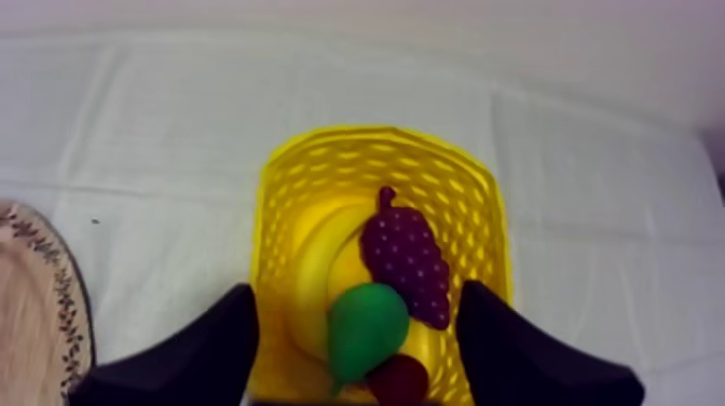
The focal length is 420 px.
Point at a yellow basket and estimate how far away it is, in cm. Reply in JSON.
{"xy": [323, 146], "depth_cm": 30.1}
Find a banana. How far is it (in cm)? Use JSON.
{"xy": [312, 270], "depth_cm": 34.8}
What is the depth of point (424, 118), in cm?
46.3
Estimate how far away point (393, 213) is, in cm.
35.2
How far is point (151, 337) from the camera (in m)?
0.307
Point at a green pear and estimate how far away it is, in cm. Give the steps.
Pixel: (367, 325)
Opposite edges: (328, 337), (405, 337)
Span in the image = 405 - 328 = 77 px
Real span ≈ 5.8 cm
Distance from the camera = focal length * real span / span in the image = 420 * 5.8 / 77 = 31.6 cm
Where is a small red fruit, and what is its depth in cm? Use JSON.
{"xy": [397, 377], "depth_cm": 29.8}
